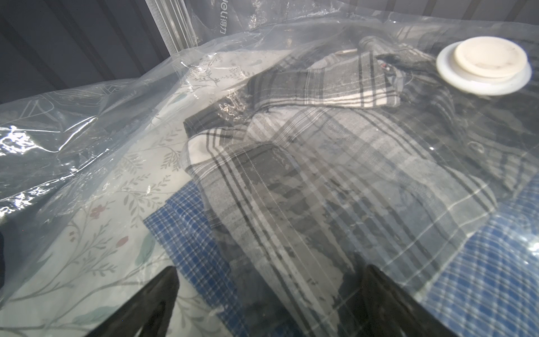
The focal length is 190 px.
> does the plaid shirt at <371, 164> fall within 61mm of gripper tips
No.
> Side of the blue checked garment at <481, 298> with respect to the end effector: left or right? Use a full sentence.
Horizontally, the blue checked garment at <481, 298> is offset from the gripper to the right.
